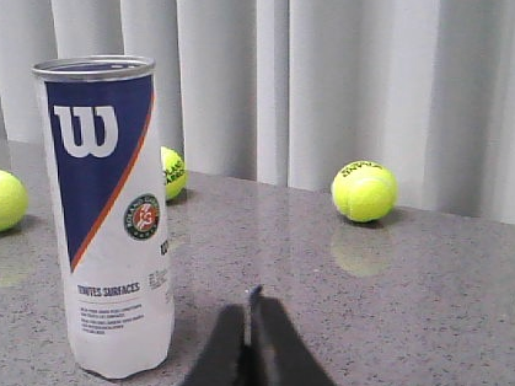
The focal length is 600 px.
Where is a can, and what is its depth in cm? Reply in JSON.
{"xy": [95, 100], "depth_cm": 33.8}
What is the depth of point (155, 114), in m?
0.37
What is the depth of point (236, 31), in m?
0.75
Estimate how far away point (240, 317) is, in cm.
10.5
